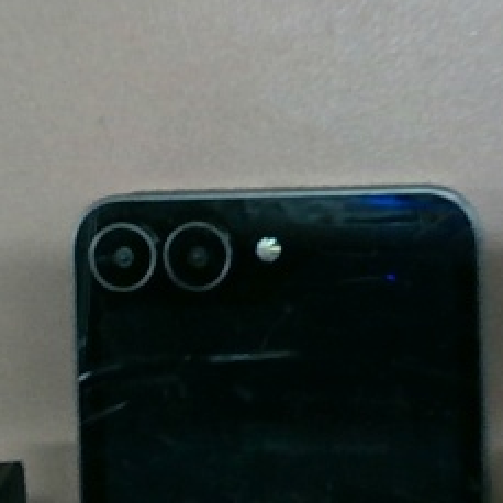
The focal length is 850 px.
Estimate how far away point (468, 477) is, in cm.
13.8
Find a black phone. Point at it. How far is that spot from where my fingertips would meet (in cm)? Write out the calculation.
Where the fingertips would meet: at (278, 483), depth: about 16.4 cm
Black phone: at (277, 343), depth: about 13.9 cm
Forward = object depth - fingertip depth = 13.9 - 16.4 = -2.5 cm
Right of the fingertips: about 0.2 cm
Down from the fingertips: about -3.3 cm
Total distance = sqrt(forward^2 + right^2 + down^2) = sqrt((-2.5)^2 + 0.2^2 + (-3.3)^2) = 4.1 cm
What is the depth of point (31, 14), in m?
0.161
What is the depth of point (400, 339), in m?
0.138
